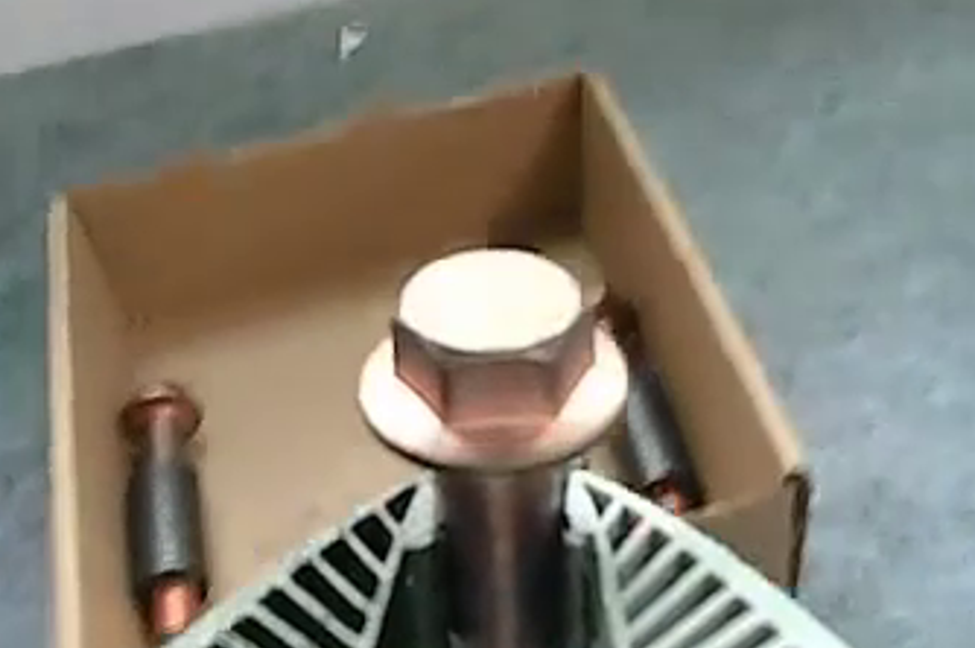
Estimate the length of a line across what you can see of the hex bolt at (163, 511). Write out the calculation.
Physical size ≈ 1.7 cm
Opposite edges: (127, 513), (200, 510)
Apparent size = √((200 - 127)² + (513 - 510)²) = 73 px
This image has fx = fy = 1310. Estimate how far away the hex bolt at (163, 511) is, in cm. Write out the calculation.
Distance from the camera = focal length · physical size / apparent size = 1310 · 1.7 / 73 = 30.5 cm
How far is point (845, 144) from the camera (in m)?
0.41
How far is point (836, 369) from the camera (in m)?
0.35
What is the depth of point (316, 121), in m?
0.44
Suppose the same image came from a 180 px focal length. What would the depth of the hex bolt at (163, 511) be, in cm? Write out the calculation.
Distance from the camera = focal length · physical size / apparent size = 180 · 1.7 / 73 = 4.2 cm
